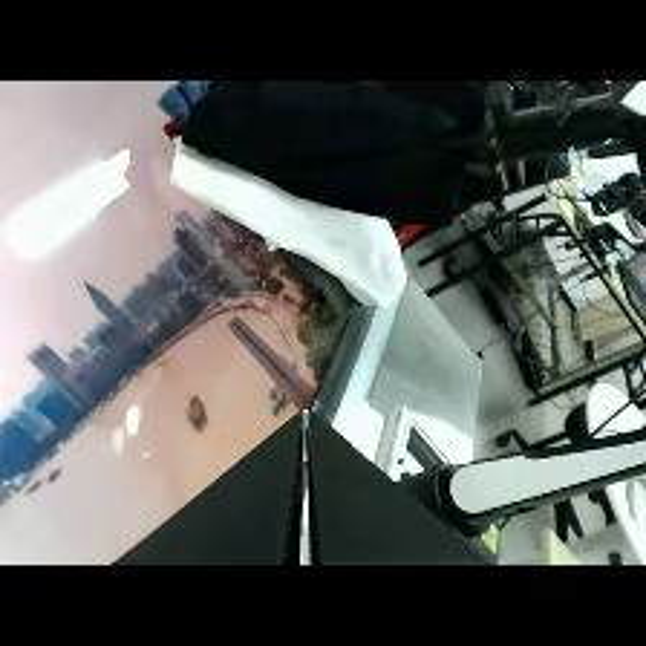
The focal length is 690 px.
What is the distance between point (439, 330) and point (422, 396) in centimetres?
20.1

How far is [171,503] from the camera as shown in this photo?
0.603m

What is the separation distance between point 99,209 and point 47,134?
88mm

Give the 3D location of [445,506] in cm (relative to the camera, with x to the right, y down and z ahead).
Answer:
(15.9, 18.9, 76.1)

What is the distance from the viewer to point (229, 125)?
753 mm

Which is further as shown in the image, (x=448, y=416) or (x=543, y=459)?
(x=448, y=416)

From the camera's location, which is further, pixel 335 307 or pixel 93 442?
pixel 335 307

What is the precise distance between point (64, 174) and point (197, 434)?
28.5 centimetres

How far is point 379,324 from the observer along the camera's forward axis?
104.6 cm

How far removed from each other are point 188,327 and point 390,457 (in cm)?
32.9

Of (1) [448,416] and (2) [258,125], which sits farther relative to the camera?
(1) [448,416]

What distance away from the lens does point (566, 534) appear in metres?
2.901

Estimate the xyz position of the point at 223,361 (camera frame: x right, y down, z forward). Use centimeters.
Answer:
(-8.3, 3.0, 73.8)

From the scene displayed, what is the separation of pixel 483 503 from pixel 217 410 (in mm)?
300

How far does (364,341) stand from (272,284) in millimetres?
187

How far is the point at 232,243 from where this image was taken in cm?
84.3

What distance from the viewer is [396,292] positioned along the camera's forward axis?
94.0 cm

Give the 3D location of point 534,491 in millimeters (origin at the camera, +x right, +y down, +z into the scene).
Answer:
(244, 165, 723)

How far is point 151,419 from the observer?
629mm

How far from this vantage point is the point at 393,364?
1027mm

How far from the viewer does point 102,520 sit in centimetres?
54.2
